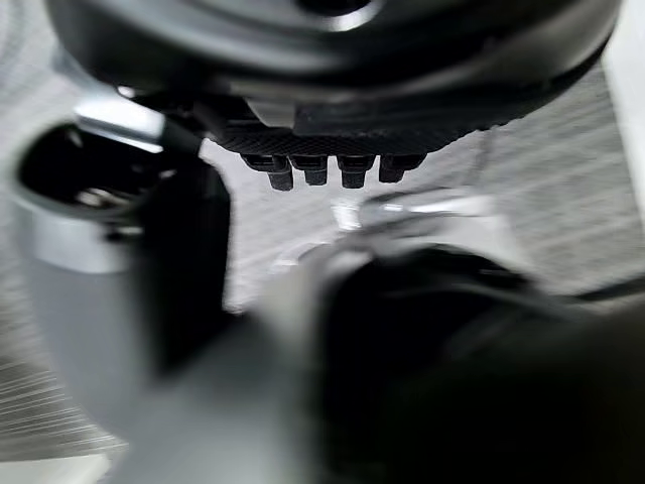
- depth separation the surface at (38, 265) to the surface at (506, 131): 535 mm
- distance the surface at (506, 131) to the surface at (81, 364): 705 mm
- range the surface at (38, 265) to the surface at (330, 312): 59 mm
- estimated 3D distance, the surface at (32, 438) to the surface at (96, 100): 1607 mm
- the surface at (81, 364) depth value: 61 mm
